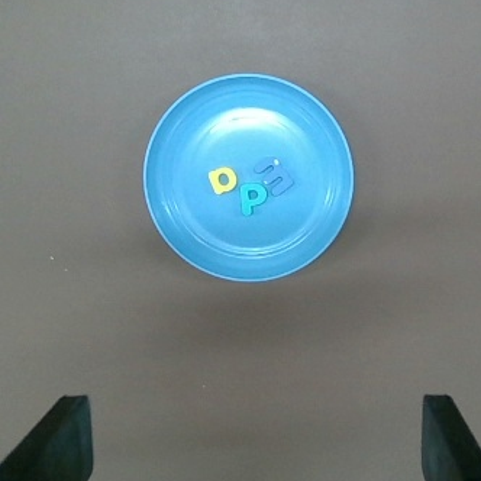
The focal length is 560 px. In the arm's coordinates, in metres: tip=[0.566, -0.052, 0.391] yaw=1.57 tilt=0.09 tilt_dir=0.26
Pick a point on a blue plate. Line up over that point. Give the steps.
Blue plate: pixel (248, 118)
Going straight down, the gripper lands at: (274, 190)
Error right in the picture ≈ -0.024 m
Error up in the picture ≈ 0.070 m
Picture right, in the arm's axes = (cos(yaw), sin(yaw)) = (cos(1.57), sin(1.57)) = (0.001, 1.000)
Picture up, in the arm's axes = (-sin(yaw), cos(yaw)) = (-1.000, 0.001)
Move = error right × picture right + error up × picture up = -0.024 × (0.001, 1.000) + 0.070 × (-1.000, 0.001) = (-0.070, -0.024) m
New position = tip + move = (0.566, -0.052) + (-0.070, -0.024) = (0.496, -0.076) m
Distance to move = √((-0.070)² + (-0.024)²) = 0.074 m
Already lined up (within 0.02 m)? 0.074 ≥ 0.02, so no
